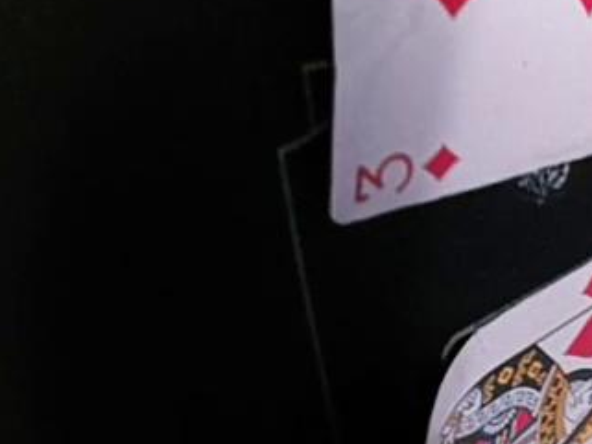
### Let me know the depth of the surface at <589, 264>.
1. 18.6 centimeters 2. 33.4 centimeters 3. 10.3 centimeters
3

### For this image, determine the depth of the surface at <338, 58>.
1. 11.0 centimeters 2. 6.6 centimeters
2

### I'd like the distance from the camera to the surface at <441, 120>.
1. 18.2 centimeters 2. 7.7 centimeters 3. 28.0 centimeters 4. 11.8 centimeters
2

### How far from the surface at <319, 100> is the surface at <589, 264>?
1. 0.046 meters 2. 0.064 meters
2

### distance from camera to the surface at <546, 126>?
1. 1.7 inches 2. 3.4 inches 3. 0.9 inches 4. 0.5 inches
2

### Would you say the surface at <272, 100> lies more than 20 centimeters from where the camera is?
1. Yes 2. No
2

